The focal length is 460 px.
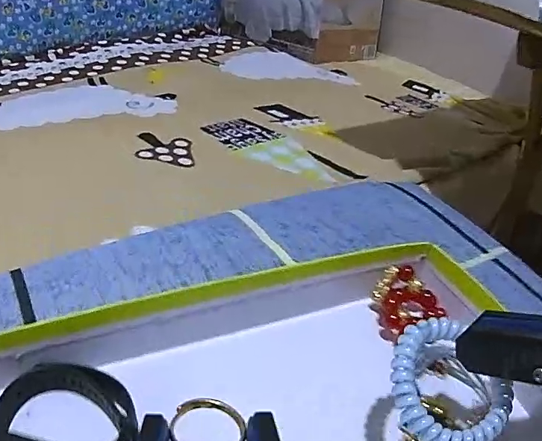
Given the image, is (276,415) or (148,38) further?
(148,38)

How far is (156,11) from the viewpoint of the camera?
124.7 cm

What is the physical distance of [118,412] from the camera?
16.2 cm

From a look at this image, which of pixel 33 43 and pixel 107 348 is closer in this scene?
pixel 107 348

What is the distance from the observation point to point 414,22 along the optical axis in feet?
4.127

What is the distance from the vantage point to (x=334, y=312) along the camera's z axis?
0.828ft

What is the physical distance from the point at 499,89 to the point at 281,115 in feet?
2.431

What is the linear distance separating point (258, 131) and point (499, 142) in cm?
45.4

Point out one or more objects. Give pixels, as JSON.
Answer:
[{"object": "gold ring", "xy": [208, 431]}]

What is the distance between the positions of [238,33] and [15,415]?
53.23 inches

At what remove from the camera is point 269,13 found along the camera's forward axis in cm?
122.5

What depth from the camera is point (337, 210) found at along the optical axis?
0.352 m

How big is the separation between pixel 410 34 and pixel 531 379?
1348 mm

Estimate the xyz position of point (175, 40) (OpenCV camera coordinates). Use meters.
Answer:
(-0.256, -0.531, 1.250)

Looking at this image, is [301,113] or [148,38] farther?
[148,38]

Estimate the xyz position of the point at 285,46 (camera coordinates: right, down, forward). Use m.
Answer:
(0.052, -0.490, 1.231)

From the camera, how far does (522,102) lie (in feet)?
3.550

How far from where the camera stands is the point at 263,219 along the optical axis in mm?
325
